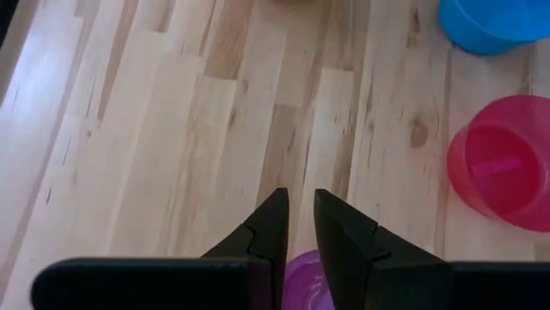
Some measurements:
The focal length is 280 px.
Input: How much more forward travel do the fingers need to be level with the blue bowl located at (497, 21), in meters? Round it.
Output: In the gripper's forward direction, the gap from the tips to the blue bowl located at (497, 21) measures 0.24 meters.
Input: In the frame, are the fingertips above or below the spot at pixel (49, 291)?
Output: The fingertips appear above the spot at pixel (49, 291) in the frame.
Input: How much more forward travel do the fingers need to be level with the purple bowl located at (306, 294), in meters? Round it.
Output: In the gripper's forward direction, the gap from the tips to the purple bowl located at (306, 294) measures 0.10 meters.
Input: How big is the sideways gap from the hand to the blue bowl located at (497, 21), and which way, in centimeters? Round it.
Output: The off-center distance of the blue bowl located at (497, 21) from the gripper centerline is 23 centimeters to the right.
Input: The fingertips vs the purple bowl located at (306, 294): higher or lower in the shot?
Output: The fingertips are higher in the shot.
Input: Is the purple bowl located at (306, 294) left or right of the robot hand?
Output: To bring the tool in line with the purple bowl located at (306, 294), nudge it right.
